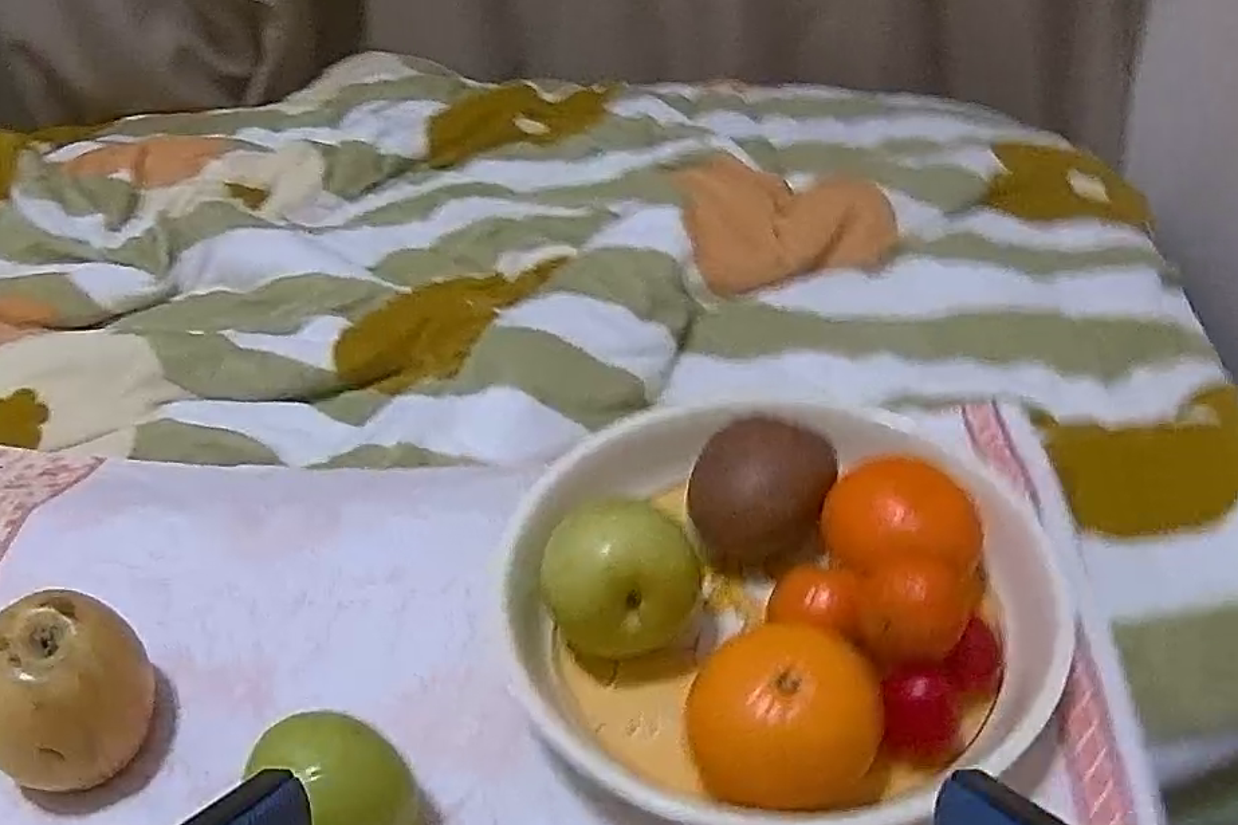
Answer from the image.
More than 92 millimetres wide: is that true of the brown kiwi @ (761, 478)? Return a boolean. False
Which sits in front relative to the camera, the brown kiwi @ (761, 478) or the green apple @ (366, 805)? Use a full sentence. Between the brown kiwi @ (761, 478) and the green apple @ (366, 805), the lens is nearest to the green apple.
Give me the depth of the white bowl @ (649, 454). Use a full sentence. The estimated depth of the white bowl @ (649, 454) from the camera is 395 millimetres.
